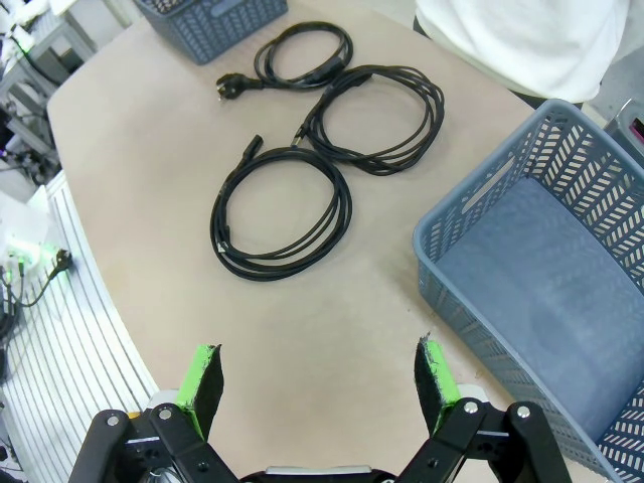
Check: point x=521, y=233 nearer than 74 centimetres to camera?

yes

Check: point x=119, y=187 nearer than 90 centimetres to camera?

yes

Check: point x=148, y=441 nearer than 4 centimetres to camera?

no

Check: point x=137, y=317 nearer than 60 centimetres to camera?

yes

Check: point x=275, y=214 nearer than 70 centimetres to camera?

yes

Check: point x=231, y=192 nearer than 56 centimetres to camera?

yes

